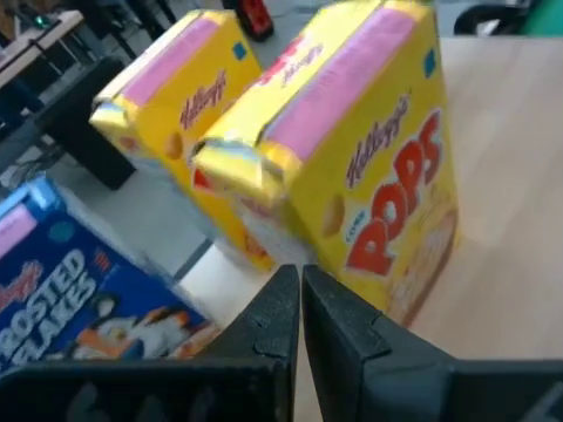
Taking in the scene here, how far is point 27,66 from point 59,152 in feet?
1.862

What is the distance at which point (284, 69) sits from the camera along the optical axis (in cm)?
10.4

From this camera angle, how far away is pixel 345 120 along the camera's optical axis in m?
0.092

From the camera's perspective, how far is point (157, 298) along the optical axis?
17.1 centimetres

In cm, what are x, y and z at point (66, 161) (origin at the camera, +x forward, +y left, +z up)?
(283.2, 165.4, 38.3)

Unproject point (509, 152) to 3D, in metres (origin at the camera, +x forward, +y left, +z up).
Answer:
(0.209, -0.122, 0.031)

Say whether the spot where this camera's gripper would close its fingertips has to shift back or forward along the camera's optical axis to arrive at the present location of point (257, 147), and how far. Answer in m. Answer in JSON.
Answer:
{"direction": "back", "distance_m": 0.022}

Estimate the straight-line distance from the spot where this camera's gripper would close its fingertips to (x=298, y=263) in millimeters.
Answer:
12

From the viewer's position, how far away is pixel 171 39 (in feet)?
0.537

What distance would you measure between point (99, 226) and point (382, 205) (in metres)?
0.114

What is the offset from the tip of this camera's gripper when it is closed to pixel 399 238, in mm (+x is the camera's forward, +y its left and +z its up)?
(25, -36, 10)

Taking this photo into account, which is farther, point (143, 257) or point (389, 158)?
point (143, 257)

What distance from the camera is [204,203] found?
0.593 feet

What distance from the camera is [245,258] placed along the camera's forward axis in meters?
0.221

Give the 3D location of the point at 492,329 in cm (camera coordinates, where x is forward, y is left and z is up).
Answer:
(15.9, -8.7, -4.9)

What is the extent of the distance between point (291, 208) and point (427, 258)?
0.097 m

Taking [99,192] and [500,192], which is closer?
[500,192]

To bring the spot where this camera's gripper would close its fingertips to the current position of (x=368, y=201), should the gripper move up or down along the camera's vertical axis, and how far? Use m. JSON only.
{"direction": "up", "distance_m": 0.023}

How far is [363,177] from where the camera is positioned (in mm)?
105

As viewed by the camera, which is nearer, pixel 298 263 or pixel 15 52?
pixel 298 263

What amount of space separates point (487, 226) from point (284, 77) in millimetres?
139

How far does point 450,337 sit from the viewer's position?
164mm

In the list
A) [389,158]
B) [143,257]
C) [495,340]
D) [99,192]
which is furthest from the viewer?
[99,192]

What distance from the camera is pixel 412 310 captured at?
172mm

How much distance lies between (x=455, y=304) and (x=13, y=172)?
306.3 centimetres

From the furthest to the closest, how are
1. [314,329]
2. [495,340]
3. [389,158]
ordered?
[495,340]
[389,158]
[314,329]

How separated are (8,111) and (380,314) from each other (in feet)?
10.490
